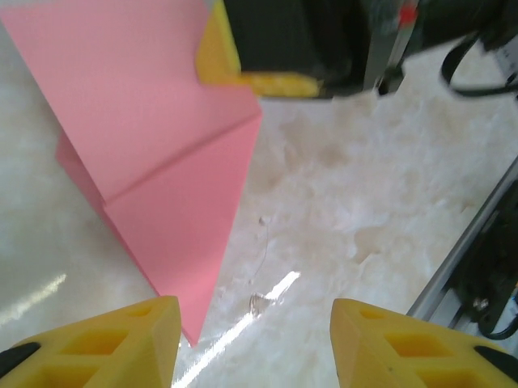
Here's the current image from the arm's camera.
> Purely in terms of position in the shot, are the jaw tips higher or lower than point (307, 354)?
higher
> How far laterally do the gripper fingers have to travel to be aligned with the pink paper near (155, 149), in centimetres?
left by 4.9 centimetres
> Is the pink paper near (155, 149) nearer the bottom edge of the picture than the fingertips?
no
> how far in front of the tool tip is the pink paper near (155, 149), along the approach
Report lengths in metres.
0.081 metres
